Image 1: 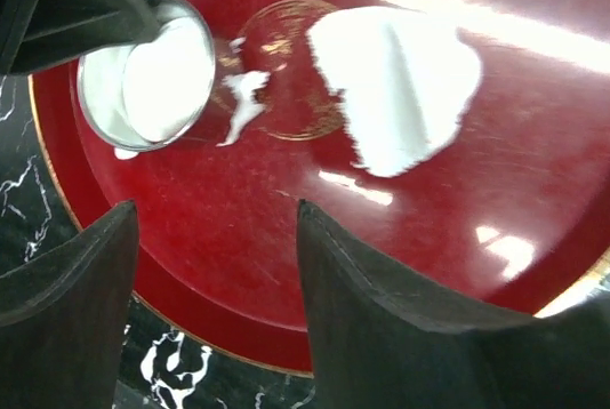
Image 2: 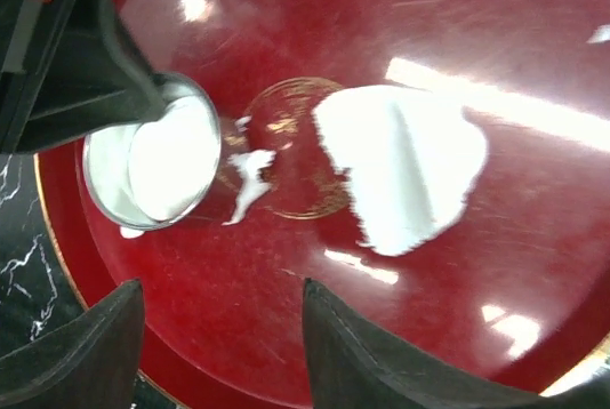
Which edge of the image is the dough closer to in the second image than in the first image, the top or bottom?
bottom
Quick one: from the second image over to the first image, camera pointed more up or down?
down
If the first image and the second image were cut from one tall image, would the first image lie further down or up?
down
